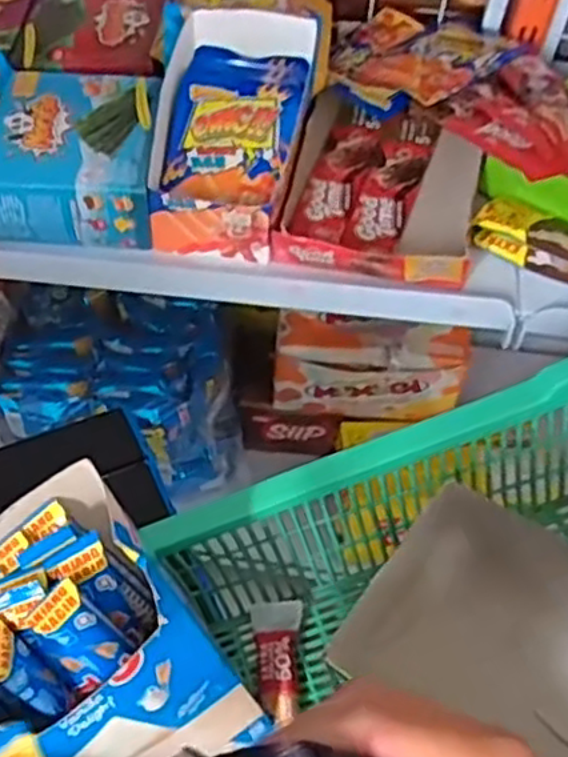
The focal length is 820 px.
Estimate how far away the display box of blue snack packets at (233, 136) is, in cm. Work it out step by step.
Opposite edges: (251, 8), (206, 257)
True size ≈ 19.5 cm
Size in pixels = √((251 - 206)² + (257 - 8)²) = 253 px
Depth = focal length × true size / size in pixels = 820 × 19.5 / 253 = 63.2 cm
